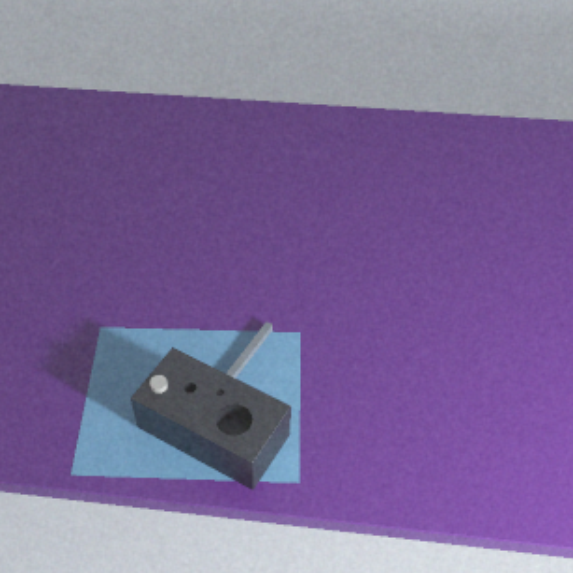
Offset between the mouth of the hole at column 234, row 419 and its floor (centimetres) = 3.2
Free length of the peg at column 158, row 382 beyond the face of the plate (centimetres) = 1.0
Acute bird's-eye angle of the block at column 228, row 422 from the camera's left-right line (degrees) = 30
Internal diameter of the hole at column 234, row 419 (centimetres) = 4.7
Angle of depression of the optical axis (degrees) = 49
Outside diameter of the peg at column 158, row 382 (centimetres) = 2.2
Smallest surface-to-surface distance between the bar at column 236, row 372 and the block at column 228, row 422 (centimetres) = 3.4
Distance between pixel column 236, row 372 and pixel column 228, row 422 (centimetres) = 10.5
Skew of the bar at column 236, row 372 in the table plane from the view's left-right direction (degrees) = 60
